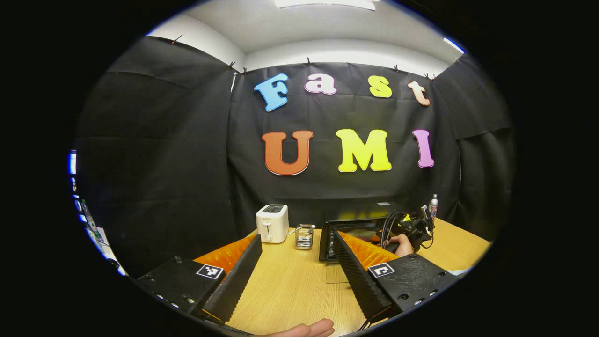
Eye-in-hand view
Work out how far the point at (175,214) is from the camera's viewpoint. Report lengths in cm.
52.6 cm
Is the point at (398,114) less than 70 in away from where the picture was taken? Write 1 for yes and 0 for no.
1
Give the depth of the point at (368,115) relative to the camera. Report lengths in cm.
80.3 cm
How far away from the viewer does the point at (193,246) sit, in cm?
57.0 cm
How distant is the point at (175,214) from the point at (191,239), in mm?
184 mm
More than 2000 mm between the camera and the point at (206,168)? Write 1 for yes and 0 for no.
0
